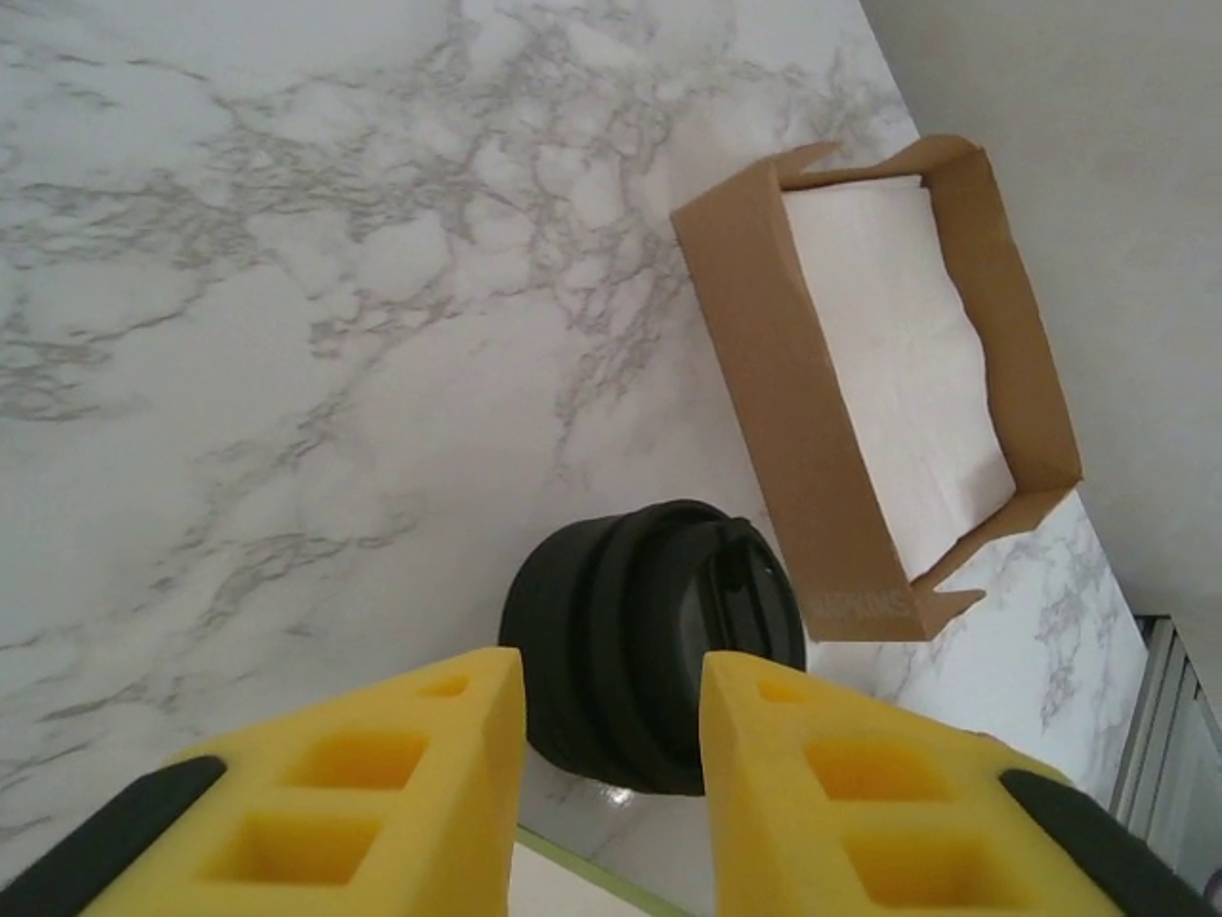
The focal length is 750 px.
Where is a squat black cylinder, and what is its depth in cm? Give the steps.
Location: (650, 631)
Endpoints: (623, 515), (687, 794)
Apparent span = √((687 - 623)² + (794 - 515)²) = 286 px
Physical span ≈ 8.1 cm
Depth = focal length × physical span / apparent span = 750 × 8.1 / 286 = 21.2 cm
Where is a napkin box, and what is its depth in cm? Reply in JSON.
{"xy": [764, 363], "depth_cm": 31.3}
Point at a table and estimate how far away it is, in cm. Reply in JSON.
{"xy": [287, 287], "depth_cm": 22.1}
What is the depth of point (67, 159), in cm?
19.2
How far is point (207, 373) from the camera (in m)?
0.20
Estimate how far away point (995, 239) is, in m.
0.43
